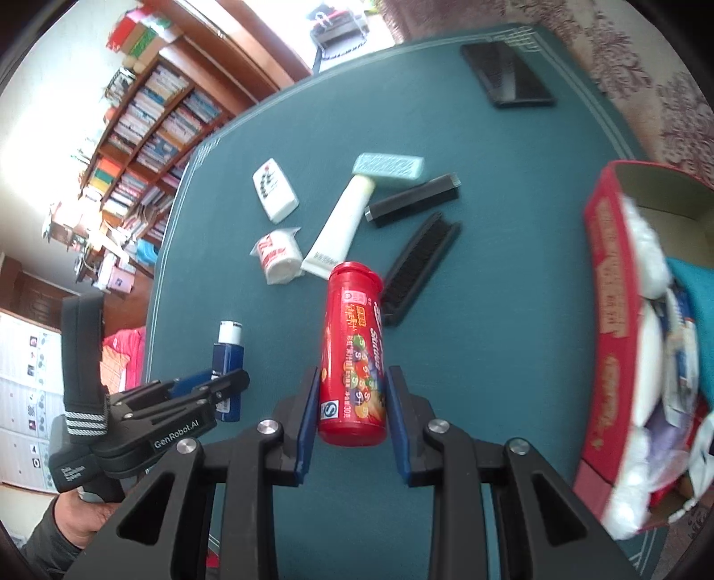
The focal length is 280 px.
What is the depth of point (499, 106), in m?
0.198
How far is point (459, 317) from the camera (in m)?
0.185
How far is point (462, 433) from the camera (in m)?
0.072
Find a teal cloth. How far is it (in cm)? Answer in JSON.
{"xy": [496, 339], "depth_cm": 16.9}
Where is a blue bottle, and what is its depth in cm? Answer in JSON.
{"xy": [229, 347], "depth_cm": 24.1}
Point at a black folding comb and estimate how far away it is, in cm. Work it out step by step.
Pixel: (427, 246)
Edges: (398, 257), (429, 277)
Size in the image = √((429 - 398)² + (277 - 257)²) = 37 px
Physical size ≈ 2.6 cm
Depth = focal length × physical size / size in the image = 280 × 2.6 / 37 = 19.7 cm
